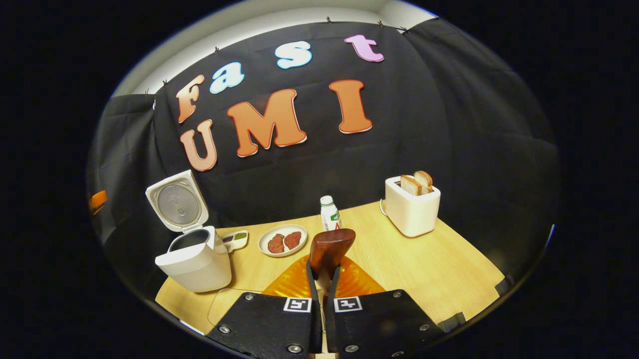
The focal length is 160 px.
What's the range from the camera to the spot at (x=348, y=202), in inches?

31.0 in.

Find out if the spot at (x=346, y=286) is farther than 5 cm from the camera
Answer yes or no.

Yes.

